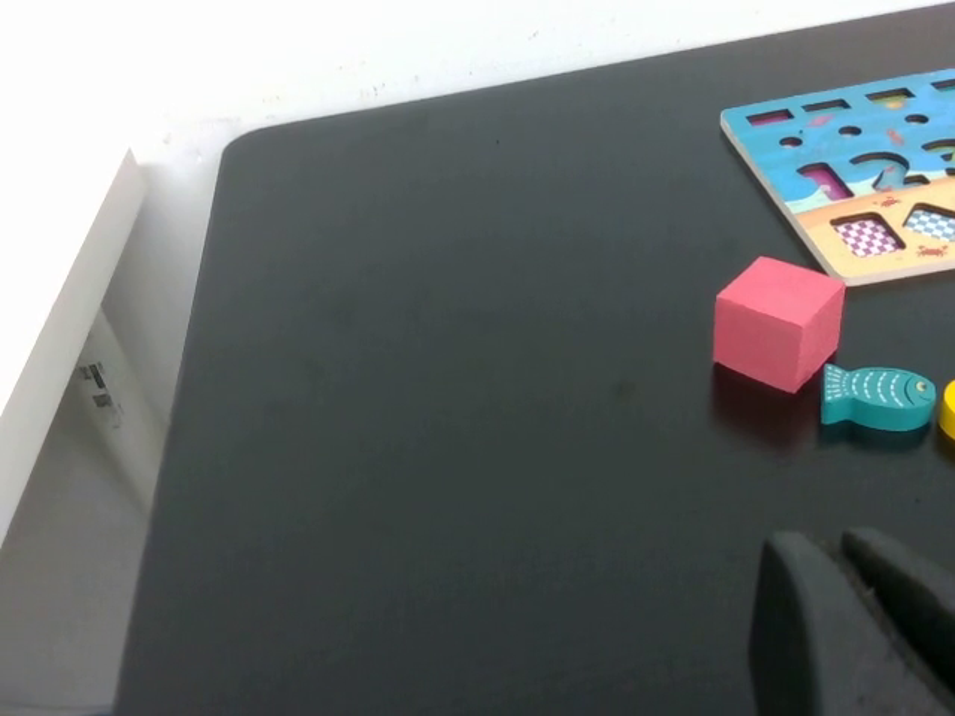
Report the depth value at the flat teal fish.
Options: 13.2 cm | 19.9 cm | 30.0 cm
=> 30.0 cm
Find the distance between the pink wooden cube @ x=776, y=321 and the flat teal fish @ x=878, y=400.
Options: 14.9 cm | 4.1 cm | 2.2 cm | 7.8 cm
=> 4.1 cm
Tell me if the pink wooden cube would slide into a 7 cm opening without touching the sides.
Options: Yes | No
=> Yes
